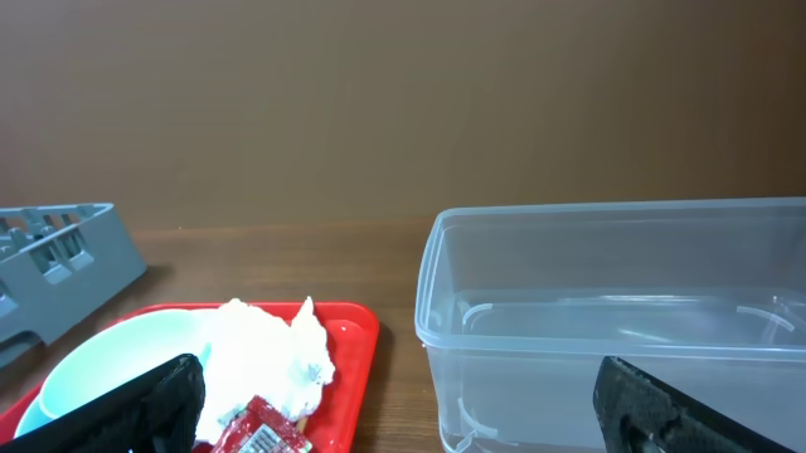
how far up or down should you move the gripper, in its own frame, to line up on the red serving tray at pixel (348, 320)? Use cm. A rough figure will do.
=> down: 19 centimetres
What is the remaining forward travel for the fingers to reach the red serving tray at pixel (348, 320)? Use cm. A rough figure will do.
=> roughly 26 centimetres
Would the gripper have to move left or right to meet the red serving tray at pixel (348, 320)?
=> left
